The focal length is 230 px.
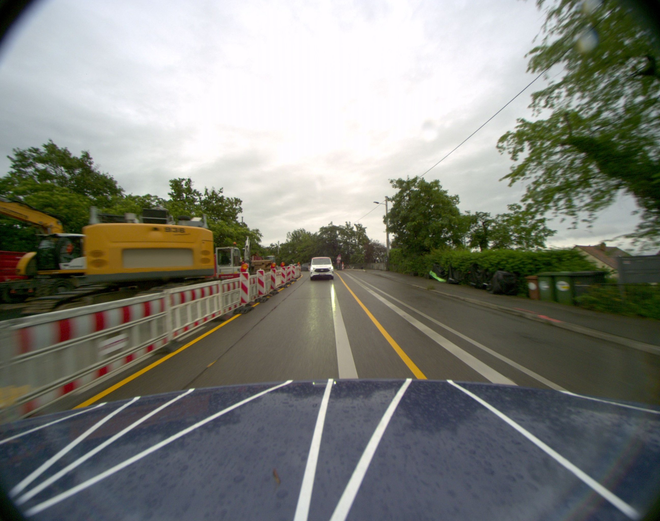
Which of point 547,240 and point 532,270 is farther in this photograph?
point 547,240

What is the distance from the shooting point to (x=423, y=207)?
17949 mm

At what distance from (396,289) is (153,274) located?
10872mm

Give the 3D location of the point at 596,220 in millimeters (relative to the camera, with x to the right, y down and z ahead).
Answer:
(10967, -1755, 9587)

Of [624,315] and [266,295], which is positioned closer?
[624,315]

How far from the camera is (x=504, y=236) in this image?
15201mm

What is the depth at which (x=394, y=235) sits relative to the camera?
69.7 ft

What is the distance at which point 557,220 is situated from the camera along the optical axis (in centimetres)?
1041

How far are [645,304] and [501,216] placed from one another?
568 inches

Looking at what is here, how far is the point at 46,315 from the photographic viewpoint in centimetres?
546

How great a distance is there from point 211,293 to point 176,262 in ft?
5.01

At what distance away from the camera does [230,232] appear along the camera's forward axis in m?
23.6

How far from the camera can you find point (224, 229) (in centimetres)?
2295

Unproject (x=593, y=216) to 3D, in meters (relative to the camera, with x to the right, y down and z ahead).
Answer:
(9.68, -1.71, 8.54)

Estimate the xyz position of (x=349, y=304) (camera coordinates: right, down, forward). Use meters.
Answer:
(0.70, 1.60, 9.00)

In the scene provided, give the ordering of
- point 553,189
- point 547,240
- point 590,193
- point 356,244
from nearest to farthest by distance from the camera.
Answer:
point 590,193 < point 553,189 < point 547,240 < point 356,244

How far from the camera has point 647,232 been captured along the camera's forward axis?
831 cm

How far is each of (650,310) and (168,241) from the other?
12.8m

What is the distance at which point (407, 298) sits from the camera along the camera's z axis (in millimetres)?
10008

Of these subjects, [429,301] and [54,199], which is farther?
[54,199]

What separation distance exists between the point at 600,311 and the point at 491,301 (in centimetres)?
276

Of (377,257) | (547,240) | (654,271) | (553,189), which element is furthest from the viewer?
(377,257)

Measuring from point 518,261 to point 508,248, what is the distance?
10.6 metres
